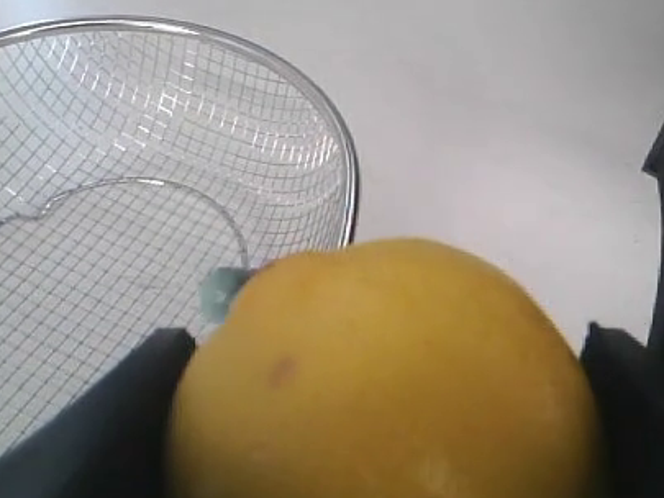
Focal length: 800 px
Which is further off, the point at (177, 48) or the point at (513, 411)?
The point at (177, 48).
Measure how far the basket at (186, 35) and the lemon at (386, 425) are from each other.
29.2 cm.
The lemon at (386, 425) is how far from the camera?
8.7 cm.
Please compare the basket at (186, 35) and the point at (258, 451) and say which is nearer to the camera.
The point at (258, 451).
